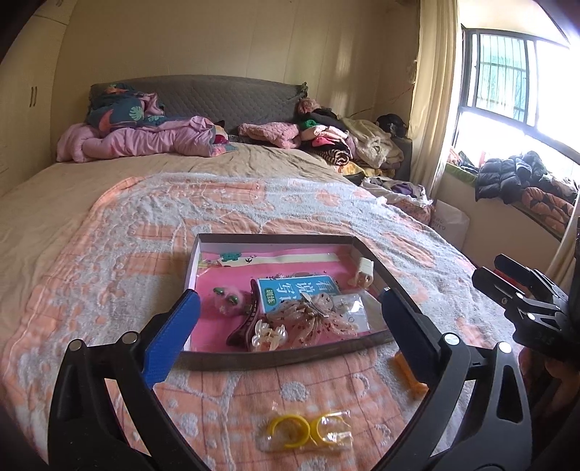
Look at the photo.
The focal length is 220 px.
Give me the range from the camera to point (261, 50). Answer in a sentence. Point (261, 50) lies at roughly 167.7 centimetres from the camera.
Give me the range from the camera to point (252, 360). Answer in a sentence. Point (252, 360) lies at roughly 18.9 centimetres from the camera.
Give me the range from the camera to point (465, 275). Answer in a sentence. Point (465, 275) lies at roughly 41.4 centimetres from the camera.
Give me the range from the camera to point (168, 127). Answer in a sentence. Point (168, 127) lies at roughly 104.1 centimetres from the camera.
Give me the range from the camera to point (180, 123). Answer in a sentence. Point (180, 123) lies at roughly 105.4 centimetres from the camera.
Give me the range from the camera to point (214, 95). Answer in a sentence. Point (214, 95) lies at roughly 164.2 centimetres from the camera.
